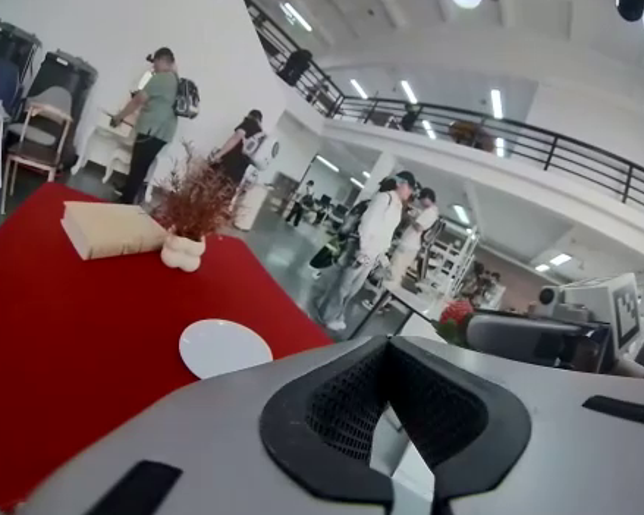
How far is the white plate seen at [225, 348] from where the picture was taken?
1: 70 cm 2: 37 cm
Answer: 2: 37 cm
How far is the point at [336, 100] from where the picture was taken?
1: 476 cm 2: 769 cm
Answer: 1: 476 cm
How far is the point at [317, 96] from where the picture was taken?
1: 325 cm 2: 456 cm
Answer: 2: 456 cm
